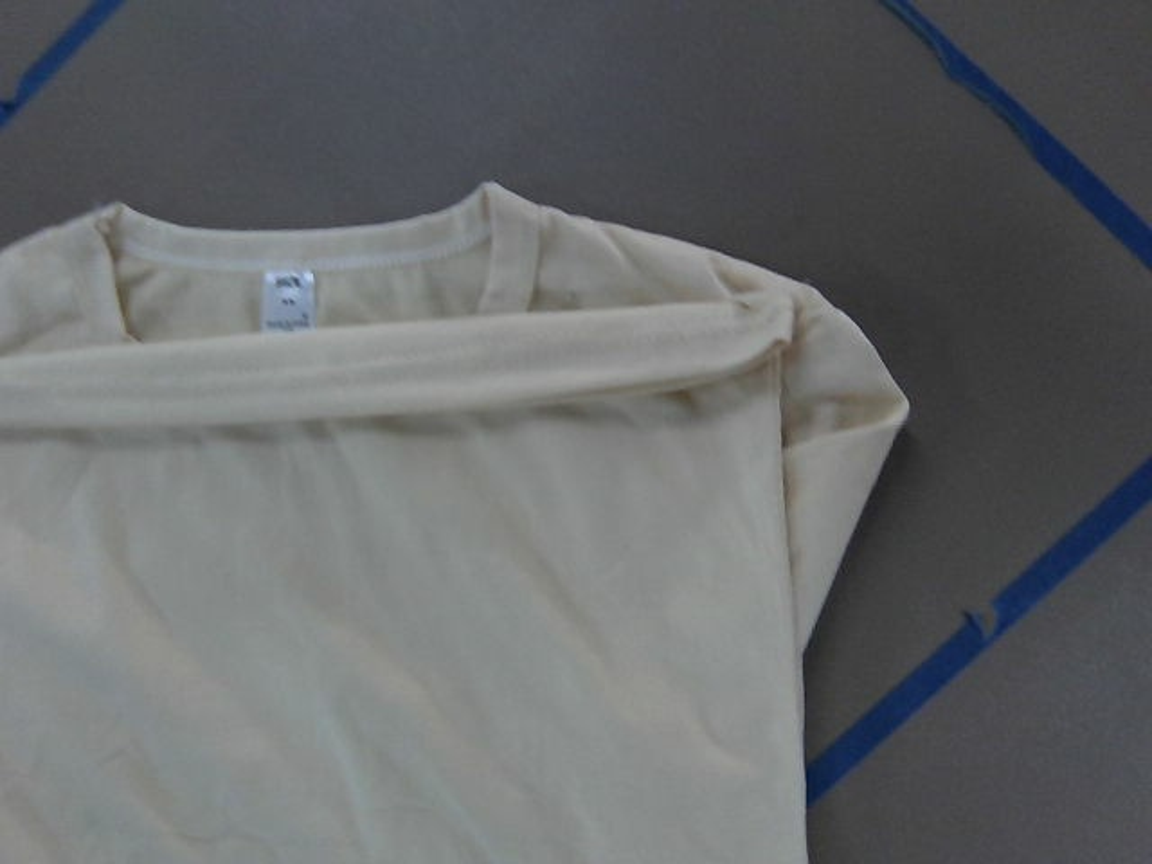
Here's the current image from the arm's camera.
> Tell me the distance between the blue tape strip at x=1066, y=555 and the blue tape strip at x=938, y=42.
0.181m.
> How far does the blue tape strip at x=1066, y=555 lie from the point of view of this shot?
0.272m.
